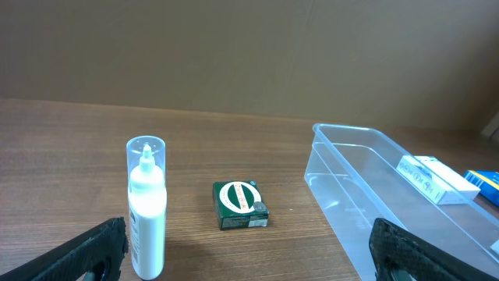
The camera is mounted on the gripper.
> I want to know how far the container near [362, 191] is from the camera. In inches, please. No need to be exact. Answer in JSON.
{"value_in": 11}
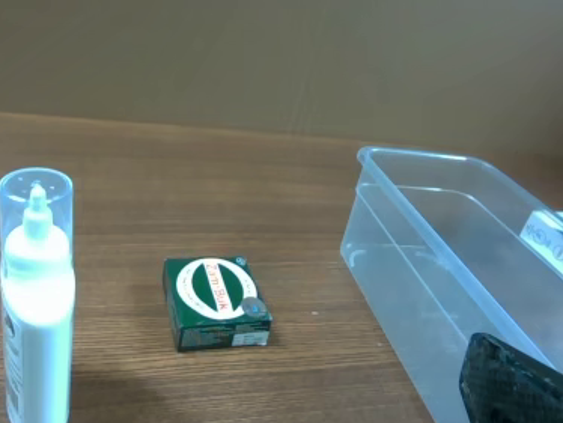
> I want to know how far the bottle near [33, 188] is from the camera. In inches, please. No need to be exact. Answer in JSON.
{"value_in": 8}
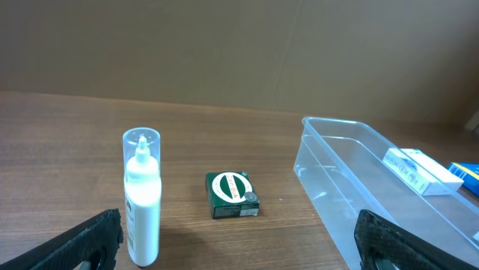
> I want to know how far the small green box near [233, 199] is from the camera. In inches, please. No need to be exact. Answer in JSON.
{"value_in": 13}
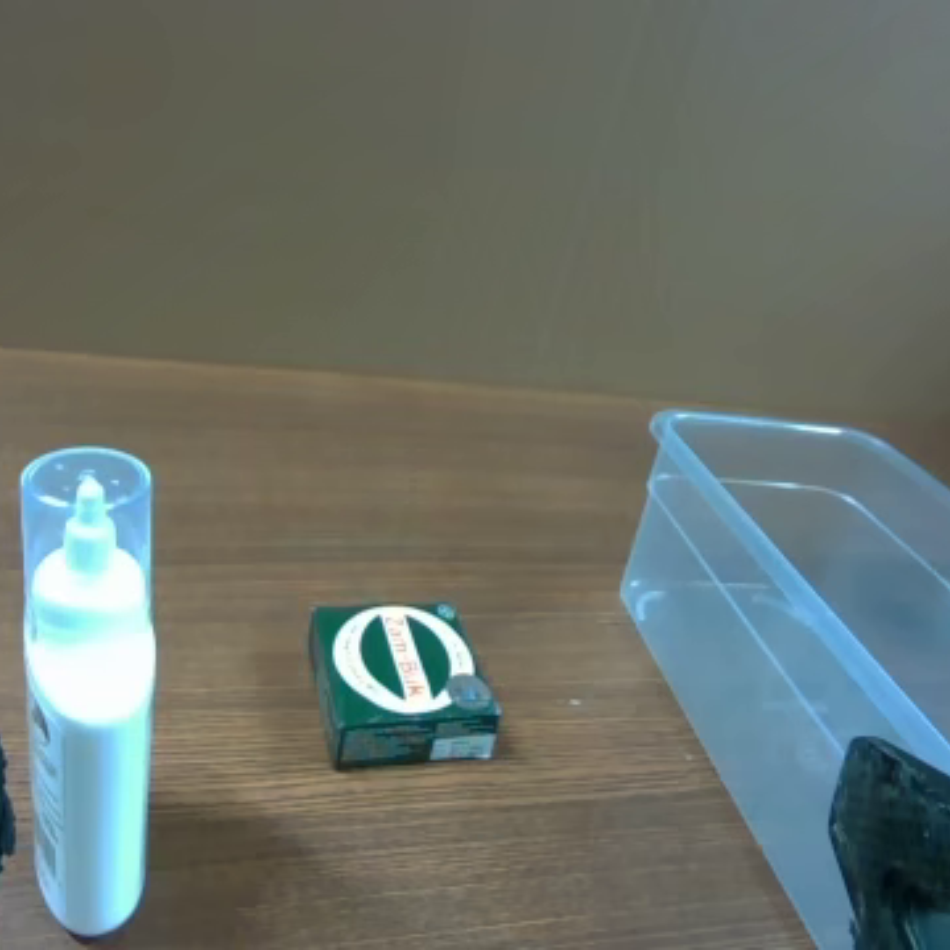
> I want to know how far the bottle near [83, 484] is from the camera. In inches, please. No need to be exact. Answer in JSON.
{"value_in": 8}
